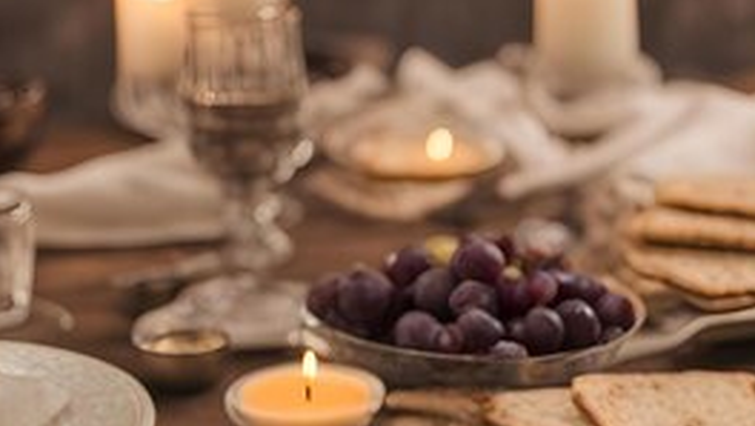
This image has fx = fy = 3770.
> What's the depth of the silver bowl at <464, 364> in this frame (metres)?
about 1.563m
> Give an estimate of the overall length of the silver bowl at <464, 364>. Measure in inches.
about 5.1in
